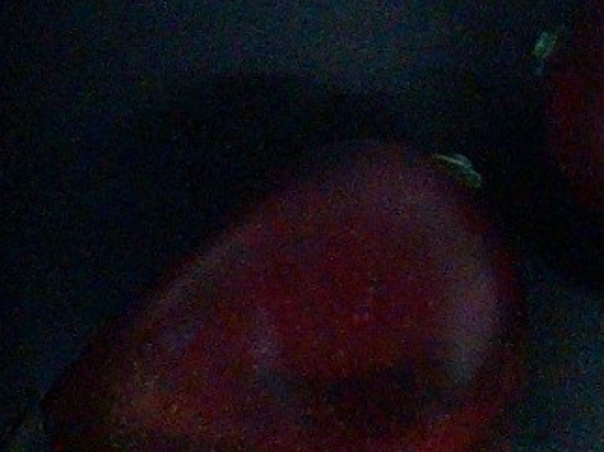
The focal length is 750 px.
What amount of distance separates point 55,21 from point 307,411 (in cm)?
11.5

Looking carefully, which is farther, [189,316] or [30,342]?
[30,342]

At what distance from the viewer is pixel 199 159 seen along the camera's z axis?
0.159m

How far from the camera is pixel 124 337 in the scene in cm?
10.3

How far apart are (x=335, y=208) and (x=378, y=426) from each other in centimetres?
3.1

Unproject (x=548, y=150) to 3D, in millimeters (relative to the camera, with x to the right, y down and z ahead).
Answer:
(42, -13, 127)

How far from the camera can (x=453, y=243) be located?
0.107 metres

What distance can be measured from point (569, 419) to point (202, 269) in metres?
0.080

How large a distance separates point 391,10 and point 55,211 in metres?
0.084

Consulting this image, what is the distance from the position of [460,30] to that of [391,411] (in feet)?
0.305

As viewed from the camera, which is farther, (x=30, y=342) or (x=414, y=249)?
(x=30, y=342)

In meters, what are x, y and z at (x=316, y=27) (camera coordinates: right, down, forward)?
(0.003, -0.043, 0.161)

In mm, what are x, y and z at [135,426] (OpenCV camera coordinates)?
(-22, 26, 95)

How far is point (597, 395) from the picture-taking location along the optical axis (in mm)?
141

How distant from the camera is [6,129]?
0.535 feet

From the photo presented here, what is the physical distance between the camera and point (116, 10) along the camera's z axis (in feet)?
0.543

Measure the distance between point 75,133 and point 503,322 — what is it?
0.101m

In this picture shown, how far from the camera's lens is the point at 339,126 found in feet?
0.514

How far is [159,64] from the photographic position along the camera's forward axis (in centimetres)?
16.3

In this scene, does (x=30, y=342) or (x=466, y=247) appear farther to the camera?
(x=30, y=342)

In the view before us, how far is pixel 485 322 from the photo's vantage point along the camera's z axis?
104mm
